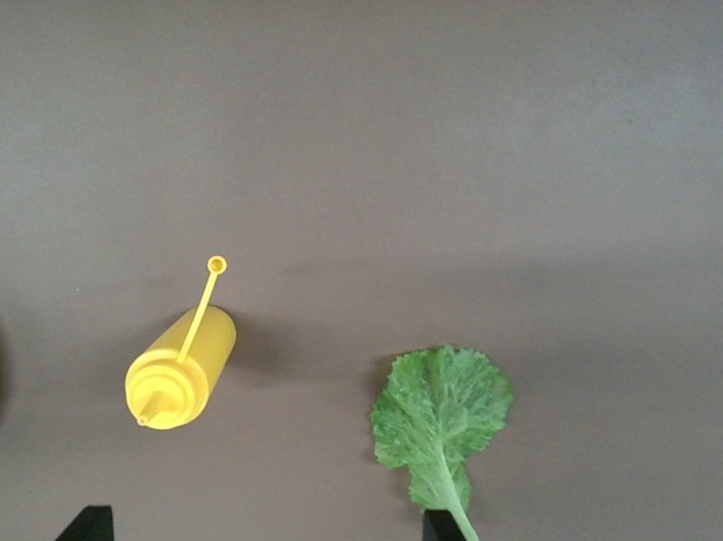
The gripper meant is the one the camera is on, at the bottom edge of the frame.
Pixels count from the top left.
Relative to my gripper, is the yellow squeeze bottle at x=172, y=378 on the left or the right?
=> Left.
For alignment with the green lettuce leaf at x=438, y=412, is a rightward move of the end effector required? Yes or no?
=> Yes.
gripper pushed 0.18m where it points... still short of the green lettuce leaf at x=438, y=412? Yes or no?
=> Yes.
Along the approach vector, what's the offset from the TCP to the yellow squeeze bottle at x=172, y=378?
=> About 5.0in.
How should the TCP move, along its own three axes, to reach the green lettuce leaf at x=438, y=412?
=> Right by 4.8in, down by 1.5in, forward by 10.5in.
